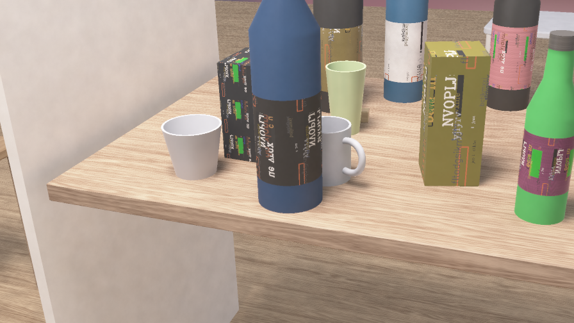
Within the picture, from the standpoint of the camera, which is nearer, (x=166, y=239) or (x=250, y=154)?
(x=250, y=154)

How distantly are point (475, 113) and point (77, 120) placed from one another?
62.1cm

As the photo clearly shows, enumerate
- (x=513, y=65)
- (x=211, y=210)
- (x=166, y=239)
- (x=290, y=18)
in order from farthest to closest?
(x=166, y=239)
(x=513, y=65)
(x=211, y=210)
(x=290, y=18)

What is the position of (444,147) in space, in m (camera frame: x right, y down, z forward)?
(0.213, -0.019, 0.889)

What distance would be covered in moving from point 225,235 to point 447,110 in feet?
2.982

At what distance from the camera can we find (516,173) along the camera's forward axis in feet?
3.095

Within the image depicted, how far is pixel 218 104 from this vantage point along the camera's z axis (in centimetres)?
126.2

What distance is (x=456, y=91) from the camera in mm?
856

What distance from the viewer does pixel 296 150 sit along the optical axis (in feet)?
2.699

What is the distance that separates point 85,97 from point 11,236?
1330 millimetres

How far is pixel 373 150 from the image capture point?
1.037 meters

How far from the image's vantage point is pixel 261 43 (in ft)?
2.544

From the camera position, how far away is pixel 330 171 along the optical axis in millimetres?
916

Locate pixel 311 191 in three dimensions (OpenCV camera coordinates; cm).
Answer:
(3.1, 4.0, 85.5)

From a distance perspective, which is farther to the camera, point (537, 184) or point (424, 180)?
point (424, 180)

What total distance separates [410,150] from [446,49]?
0.684ft

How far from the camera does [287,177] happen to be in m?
0.836

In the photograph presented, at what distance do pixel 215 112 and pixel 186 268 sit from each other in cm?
43.4

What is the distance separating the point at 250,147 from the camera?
1.000 metres

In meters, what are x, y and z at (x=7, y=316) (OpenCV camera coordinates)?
(-0.770, 0.428, 1.808)

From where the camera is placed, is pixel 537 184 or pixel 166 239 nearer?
pixel 537 184

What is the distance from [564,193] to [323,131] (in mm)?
338

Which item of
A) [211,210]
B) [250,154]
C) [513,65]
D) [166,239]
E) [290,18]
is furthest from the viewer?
[166,239]
